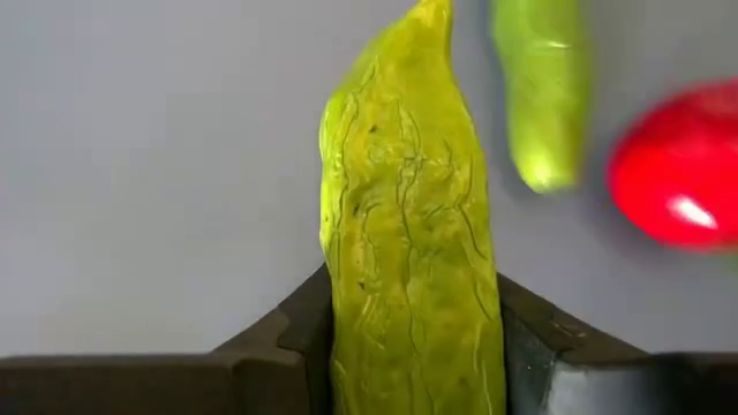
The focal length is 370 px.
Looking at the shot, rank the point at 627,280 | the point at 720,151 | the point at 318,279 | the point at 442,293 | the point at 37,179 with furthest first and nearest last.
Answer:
the point at 37,179 > the point at 627,280 > the point at 720,151 > the point at 318,279 > the point at 442,293

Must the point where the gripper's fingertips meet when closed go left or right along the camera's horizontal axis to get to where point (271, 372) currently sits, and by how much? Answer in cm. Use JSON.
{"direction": "left", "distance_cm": 2.3}

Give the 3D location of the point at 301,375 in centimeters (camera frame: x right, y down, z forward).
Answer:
(-1.1, 2.5, 5.7)

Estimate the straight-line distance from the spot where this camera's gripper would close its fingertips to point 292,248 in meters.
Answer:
0.10

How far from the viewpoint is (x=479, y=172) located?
0.08m

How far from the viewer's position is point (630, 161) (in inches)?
6.09

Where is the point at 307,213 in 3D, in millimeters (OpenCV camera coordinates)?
(-34, 1, 197)

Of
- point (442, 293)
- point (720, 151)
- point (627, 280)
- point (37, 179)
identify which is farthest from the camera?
point (37, 179)

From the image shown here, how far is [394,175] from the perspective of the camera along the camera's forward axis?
73 mm

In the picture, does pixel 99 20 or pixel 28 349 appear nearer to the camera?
pixel 28 349

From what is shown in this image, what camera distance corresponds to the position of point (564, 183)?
0.17 m

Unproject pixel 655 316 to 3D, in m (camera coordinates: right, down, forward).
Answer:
(0.136, 0.051, 0.178)

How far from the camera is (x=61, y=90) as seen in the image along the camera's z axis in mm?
218

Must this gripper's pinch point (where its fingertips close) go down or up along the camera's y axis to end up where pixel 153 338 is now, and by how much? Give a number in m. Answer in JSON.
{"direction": "down", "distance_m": 0.047}

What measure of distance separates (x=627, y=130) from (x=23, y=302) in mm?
334

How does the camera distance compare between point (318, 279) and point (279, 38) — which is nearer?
point (318, 279)

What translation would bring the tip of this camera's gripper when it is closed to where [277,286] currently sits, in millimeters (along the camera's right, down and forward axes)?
(-59, 20, 83)

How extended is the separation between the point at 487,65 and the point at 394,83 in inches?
5.74

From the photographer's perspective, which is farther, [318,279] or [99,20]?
[99,20]

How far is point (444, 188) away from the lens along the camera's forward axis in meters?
0.07

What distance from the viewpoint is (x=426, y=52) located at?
8.3 cm

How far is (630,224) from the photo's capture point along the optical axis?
0.18 meters

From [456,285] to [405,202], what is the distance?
0.02 m

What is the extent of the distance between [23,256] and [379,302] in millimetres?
236

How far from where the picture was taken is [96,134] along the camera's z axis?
0.697 ft

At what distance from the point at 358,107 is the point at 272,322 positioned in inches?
1.83
